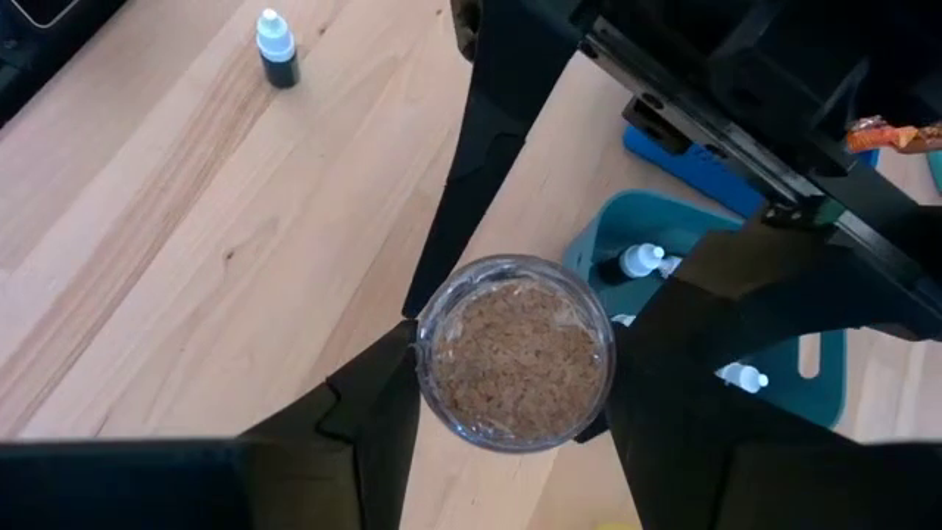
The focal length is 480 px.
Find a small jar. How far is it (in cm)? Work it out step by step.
Position in the image: (515, 345)
Edges: (515, 255), (515, 452)
Apparent size = 452 - 255 = 197 px
Actual size ≈ 3.6 cm
Depth = focal length × actual size / apparent size = 480 × 3.6 / 197 = 8.8 cm
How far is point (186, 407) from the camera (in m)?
0.228
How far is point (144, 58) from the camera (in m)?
0.259
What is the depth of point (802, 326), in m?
0.106
